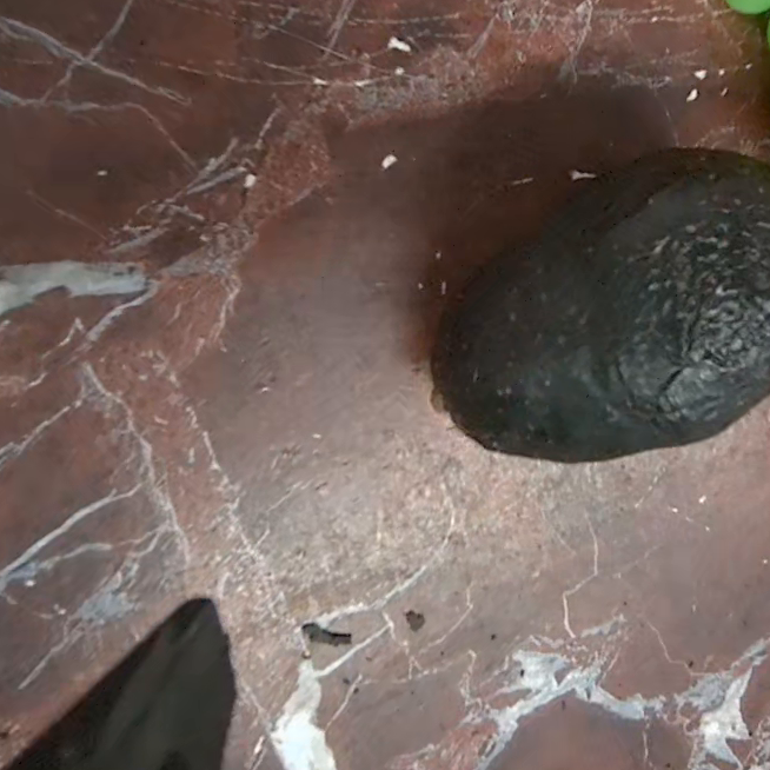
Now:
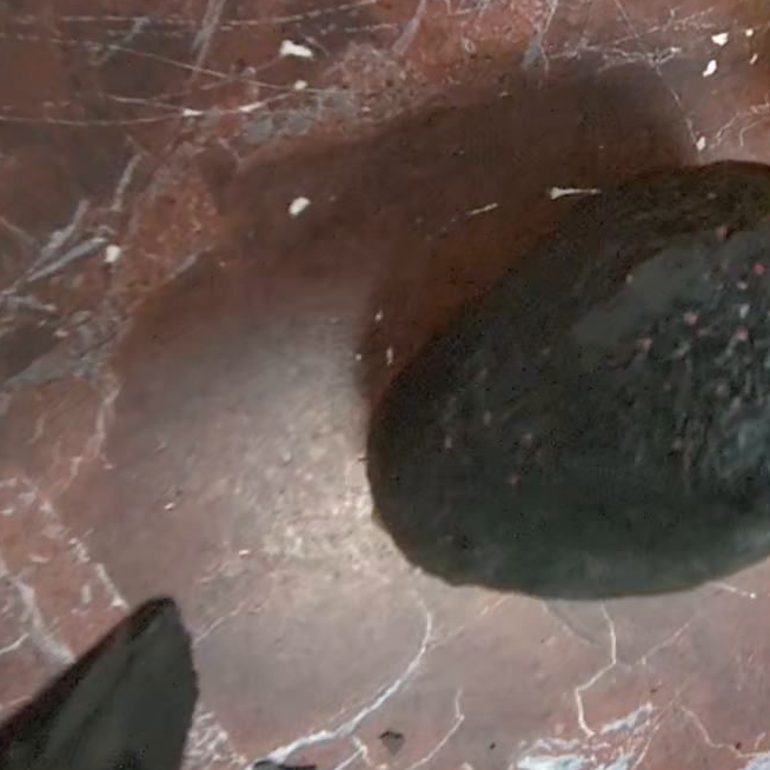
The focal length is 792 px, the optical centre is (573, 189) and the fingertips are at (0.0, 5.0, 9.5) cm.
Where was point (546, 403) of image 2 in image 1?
[588, 286]
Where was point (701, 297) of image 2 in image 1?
[698, 215]
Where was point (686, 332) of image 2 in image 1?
[689, 238]
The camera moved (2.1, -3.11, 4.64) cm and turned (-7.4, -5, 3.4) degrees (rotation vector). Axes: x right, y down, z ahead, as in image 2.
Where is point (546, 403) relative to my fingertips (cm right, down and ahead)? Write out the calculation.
Same point in image 1: (588, 286)
Lens distortion: small
Without the rotation = (588, 286) rotated by (7.4, 5, -3.4) degrees = (660, 180)
Shift in y = 180 - 403 = -223 px
Pixels from centre = 180 - 189 = -9 px
Depth = (focal length · move down - pixels from centre · move ahead) / shift = (792 · (-3.11) - (-9) · 4.64) / (-223) = (-2463.12 - (-41.76)) / (-223) = -2421.36 / (-223) = 10.9 cm
Right of the camera = (x - centre x) · depth / focal length = (546 - 573) · 10.9 / 792 = -0.4 cm
Down from the camera = (y - centre y) · depth / focal length = (403 - 189) · 10.9 / 792 = 2.9 cm
From the fingertips = (right, down, depth) - fingertips = (-0.4, 2.9, 10.9) - (0.0, 5.0, 9.5) = (-0.4, -2.1, 1.4) cm
Between the fingers? no
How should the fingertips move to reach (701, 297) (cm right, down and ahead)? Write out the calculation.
Same point in image 1: (698, 215)
Lens distortion: small
Without the rotation = (698, 215) rotated by (7.4, 5, -3.4) degrees = (769, 102)
Shift in y = 102 - 297 = -195 px
Pixels from centre = 102 - 189 = -87 px
Depth = (focal length · move down - pixels from centre · move ahead) / shift = (792 · (-3.11) - (-87) · 4.64) / (-195) = (-2463.12 - (-403.68)) / (-195) = -2059.44 / (-195) = 10.6 cm
Right of the camera = (x - centre x) · depth / focal length = (701 - 573) · 10.6 / 792 = 1.7 cm
Down from the camera = (y - centre y) · depth / focal length = (297 - 189) · 10.6 / 792 = 1.4 cm
From the fingertips = (right, down, depth) - fingertips = (1.7, 1.4, 10.6) - (0.0, 5.0, 9.5) = (1.7, -3.6, 1.1) cm
Between the fingers? no
